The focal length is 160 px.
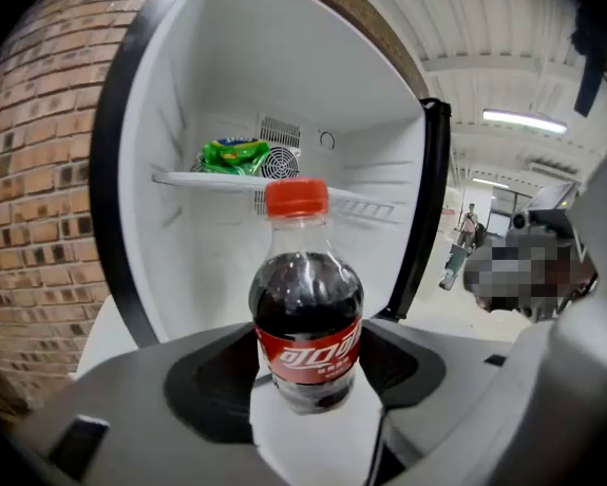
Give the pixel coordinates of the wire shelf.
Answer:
(209, 180)

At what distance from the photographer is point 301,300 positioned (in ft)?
0.24

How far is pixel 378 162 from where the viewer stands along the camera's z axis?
0.30 m

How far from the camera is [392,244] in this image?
30.3 centimetres

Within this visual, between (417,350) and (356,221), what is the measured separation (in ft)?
1.10

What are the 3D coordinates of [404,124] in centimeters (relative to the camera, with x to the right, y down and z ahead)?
(20.1, -23.6, 24.0)

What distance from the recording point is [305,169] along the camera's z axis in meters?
0.34

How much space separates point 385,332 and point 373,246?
0.930ft

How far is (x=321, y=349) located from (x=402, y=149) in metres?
0.35

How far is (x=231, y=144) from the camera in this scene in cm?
16.2

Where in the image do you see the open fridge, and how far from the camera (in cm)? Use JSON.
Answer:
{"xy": [217, 262], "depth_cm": 28.7}

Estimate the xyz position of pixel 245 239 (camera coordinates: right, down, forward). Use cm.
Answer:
(-11.8, -0.8, 31.1)

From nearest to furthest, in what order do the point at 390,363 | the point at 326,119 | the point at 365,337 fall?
the point at 390,363, the point at 365,337, the point at 326,119

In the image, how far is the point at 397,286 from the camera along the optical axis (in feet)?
1.02

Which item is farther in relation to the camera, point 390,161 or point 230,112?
point 390,161

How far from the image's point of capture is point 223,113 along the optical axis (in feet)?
0.69

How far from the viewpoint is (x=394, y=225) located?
0.970 ft

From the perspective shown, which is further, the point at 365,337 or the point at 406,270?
the point at 406,270

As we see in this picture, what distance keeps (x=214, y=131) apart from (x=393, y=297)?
1.561 ft

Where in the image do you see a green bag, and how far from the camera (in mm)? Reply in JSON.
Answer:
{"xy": [231, 154], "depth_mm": 168}
